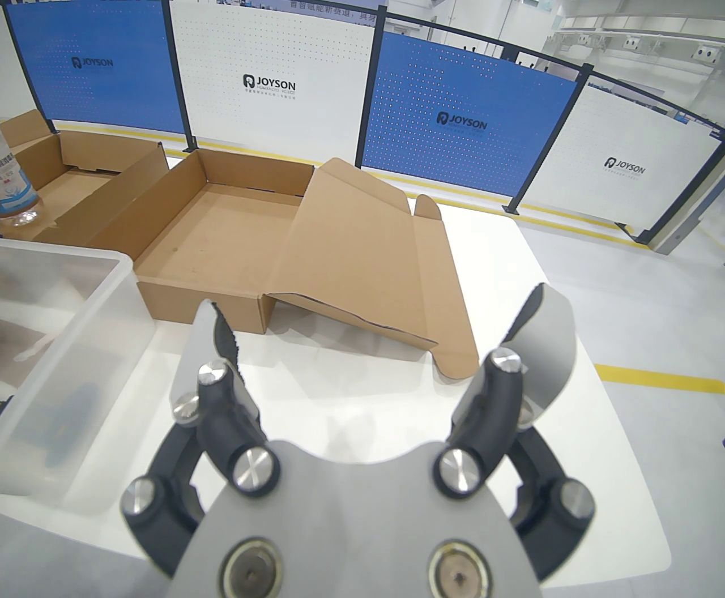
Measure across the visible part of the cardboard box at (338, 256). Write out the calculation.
True size: about 48.0 cm
Endpoints: (120, 212), (457, 281)
Size in the image = sqrt((457 - 120)^2 + (281 - 212)^2) = 344 px
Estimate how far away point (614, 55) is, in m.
2.18
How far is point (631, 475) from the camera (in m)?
0.26
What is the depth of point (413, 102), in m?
2.00
